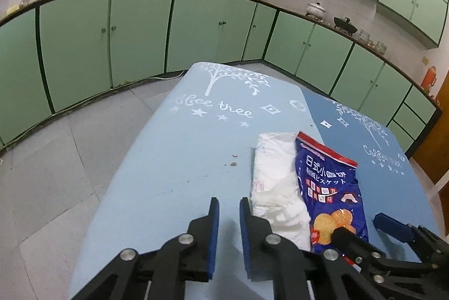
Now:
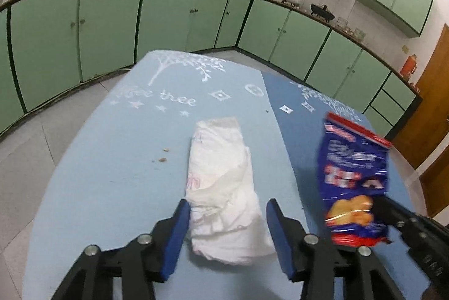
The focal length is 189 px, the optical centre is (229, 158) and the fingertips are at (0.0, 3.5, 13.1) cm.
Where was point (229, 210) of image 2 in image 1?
[289, 208]
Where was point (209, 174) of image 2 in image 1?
[271, 179]
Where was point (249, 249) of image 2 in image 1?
[308, 244]
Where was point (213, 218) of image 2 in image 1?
[276, 214]
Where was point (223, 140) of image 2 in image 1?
[283, 151]
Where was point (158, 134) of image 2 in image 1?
[225, 141]
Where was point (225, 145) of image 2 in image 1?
[285, 156]
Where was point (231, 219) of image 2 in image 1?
[292, 215]
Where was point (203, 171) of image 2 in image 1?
[267, 176]
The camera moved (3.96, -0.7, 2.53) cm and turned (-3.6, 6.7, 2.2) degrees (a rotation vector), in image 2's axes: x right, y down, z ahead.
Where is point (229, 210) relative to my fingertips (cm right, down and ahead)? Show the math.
Match in image 1: (289, 208)
Lens distortion: too large to triangulate
Depth by eye ≈ 12.2 cm
Right of the camera = (x - centre x) × depth / focal length = (229 - 229) × 12.2 / 189 = 0.0 cm
Down from the camera = (y - centre y) × depth / focal length = (210 - 158) × 12.2 / 189 = 3.4 cm
From the fingertips = (right, down, depth) - fingertips = (0.0, 3.4, 12.2) - (0.0, 3.5, 13.1) = (0.0, -0.1, -0.9) cm
If I closed now, would that point be between the fingertips? yes
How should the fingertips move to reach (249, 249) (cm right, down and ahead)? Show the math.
Match in image 1: (308, 244)
Lens distortion: too large to triangulate
Depth by eye ≈ 11.1 cm
Right of the camera ≈ 1.3 cm
Down from the camera ≈ 5.9 cm
From the fingertips = (right, down, depth) - fingertips = (1.3, 5.9, 11.1) - (0.0, 3.5, 13.1) = (1.3, 2.4, -2.0) cm
If I closed now, would that point be between the fingertips? maybe
